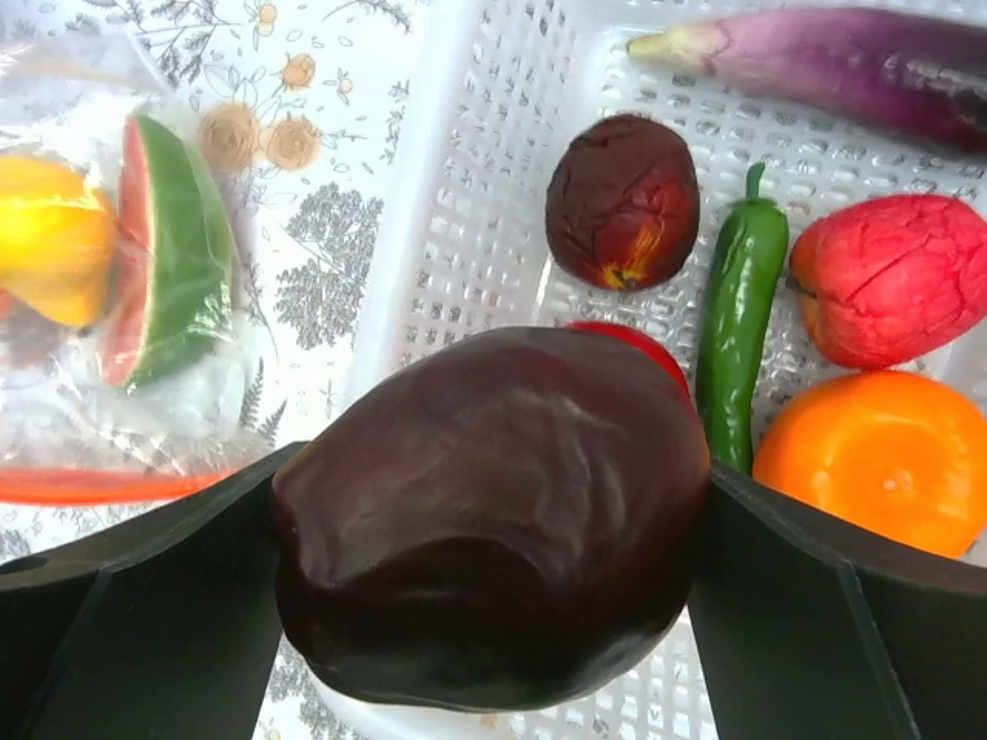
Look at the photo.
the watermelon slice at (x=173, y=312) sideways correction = Left: 164 mm.
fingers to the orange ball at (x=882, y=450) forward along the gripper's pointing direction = 39 mm.
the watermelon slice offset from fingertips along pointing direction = 143 mm.
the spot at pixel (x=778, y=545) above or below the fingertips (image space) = Below.
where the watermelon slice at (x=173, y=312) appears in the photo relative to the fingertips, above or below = Above.
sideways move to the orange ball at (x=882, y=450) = Right: 142 mm.
